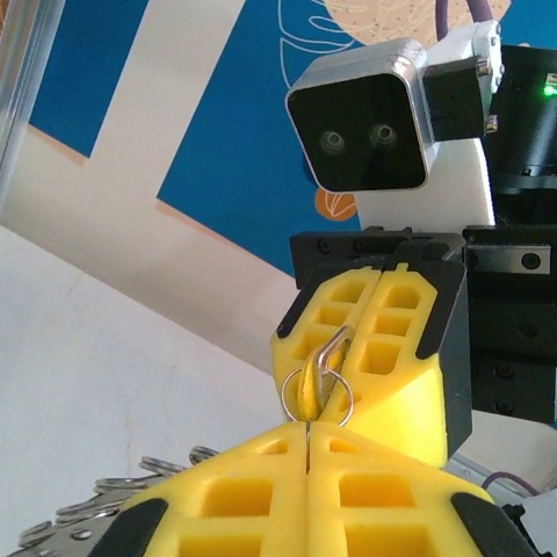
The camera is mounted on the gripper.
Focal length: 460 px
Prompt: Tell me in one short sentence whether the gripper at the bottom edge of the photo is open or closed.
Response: The gripper is closed.

Prompt: Along the approach axis only, how far from the fingertips to the spot at pixel [309, 397]? I need it in centimetres. Number only.
Response: 2.2

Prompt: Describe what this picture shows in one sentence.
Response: Two grippers with yellow fingers meet around a small metal ring and clip, with a camera mounted above one of them, a row of metal rings at the lower left, and a pale surface and a blue-and-white patterned backdrop behind.

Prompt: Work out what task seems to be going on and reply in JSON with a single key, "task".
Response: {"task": "handling a small metal ring or clip between two yellow-fingered grippers, possibly passing it from one to the other"}

